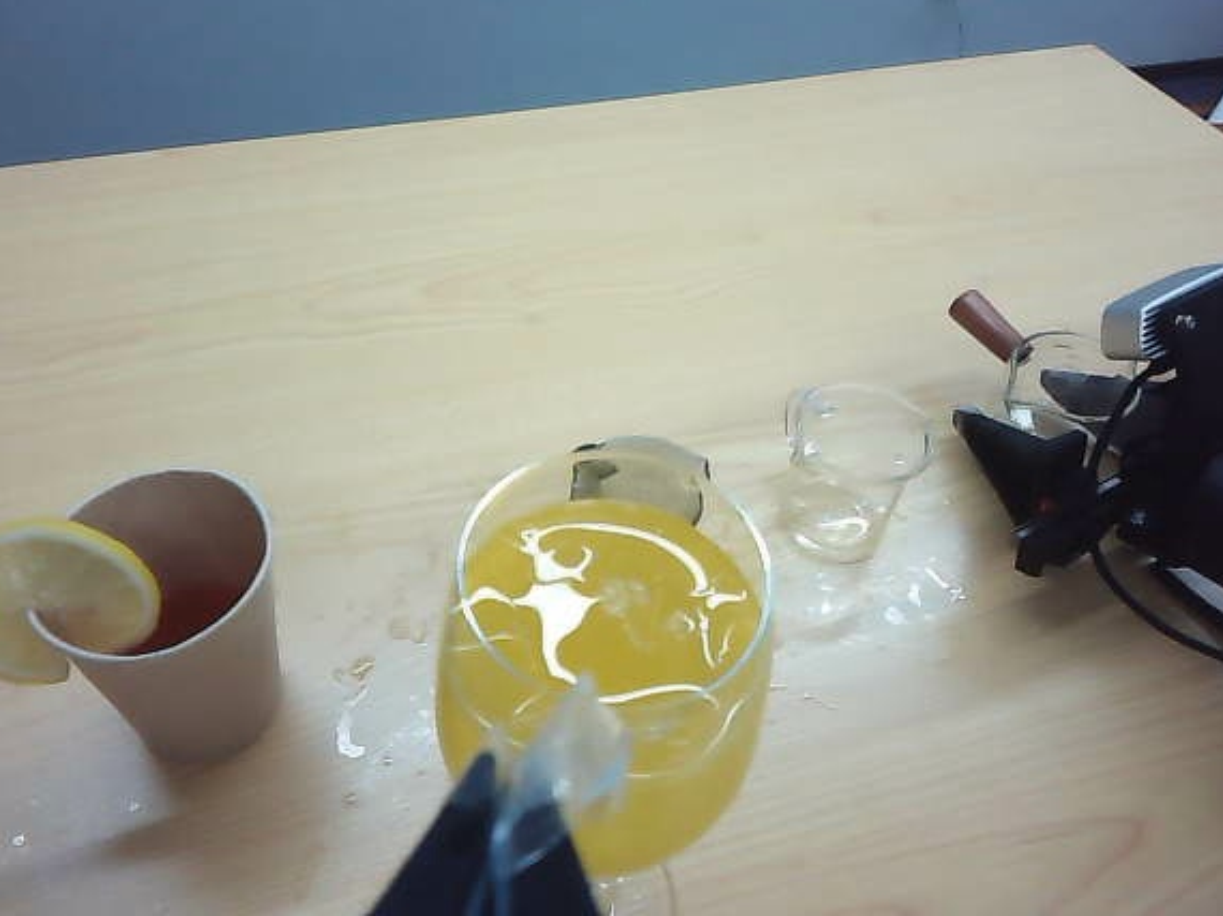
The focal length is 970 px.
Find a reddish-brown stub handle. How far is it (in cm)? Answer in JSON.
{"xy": [975, 314], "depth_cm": 51.1}
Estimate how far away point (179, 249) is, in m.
0.583
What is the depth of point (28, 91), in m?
1.648
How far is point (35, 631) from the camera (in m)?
0.305
